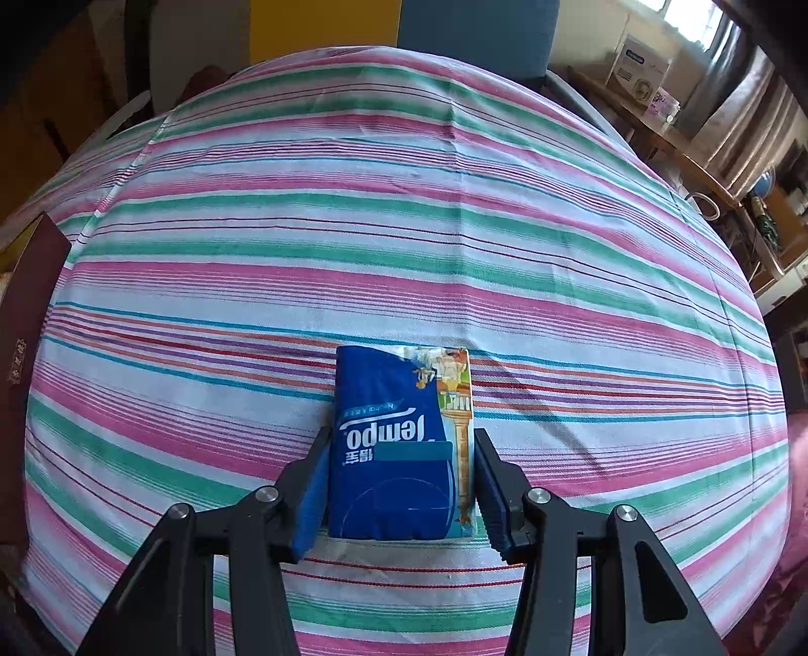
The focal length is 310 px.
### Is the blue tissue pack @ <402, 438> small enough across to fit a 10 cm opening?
Yes

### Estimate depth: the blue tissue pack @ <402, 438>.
10.6 cm

